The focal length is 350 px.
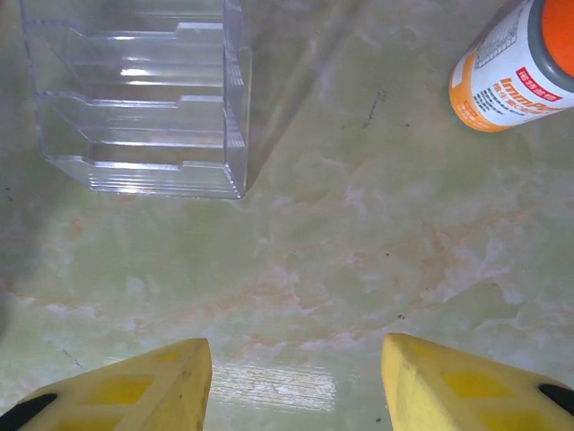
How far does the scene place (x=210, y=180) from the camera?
210 mm

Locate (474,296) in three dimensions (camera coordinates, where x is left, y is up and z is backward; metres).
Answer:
(-0.119, -0.052, -0.223)

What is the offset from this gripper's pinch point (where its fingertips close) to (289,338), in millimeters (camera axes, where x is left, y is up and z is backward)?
(2, -44, -139)

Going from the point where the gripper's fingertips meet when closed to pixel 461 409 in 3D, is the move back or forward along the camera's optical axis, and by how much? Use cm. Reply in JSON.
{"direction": "back", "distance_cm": 3.6}

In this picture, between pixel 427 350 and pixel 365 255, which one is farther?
pixel 365 255

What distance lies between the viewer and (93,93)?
22.8 centimetres

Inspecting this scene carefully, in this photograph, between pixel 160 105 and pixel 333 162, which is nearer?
pixel 160 105

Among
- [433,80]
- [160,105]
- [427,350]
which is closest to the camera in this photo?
[427,350]

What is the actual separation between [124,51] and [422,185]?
0.694 ft

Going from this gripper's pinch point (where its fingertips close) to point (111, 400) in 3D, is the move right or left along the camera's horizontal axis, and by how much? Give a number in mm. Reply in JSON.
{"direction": "left", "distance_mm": 38}

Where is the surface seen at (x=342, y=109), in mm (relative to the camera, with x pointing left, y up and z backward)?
(-33, 67, -220)

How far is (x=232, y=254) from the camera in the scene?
0.230m

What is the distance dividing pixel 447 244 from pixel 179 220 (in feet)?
0.570

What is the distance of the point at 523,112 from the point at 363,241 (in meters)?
0.110

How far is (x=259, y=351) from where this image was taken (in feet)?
0.765

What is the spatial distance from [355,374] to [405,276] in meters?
0.074

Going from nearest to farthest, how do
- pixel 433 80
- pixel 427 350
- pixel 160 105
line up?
pixel 427 350
pixel 160 105
pixel 433 80

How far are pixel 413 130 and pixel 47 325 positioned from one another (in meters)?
0.280

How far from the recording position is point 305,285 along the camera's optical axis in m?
0.229

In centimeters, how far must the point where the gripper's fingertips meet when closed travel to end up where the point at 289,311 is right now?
14.0

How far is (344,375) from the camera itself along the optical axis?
23.1cm

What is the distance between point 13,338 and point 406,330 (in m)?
0.271

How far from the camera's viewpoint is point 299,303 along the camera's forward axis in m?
0.230

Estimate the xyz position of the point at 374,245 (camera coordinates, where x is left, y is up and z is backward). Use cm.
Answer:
(-5.5, -1.9, -22.4)

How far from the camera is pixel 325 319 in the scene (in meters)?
0.229

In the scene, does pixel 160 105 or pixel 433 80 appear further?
pixel 433 80

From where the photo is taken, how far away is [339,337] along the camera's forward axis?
0.229 m
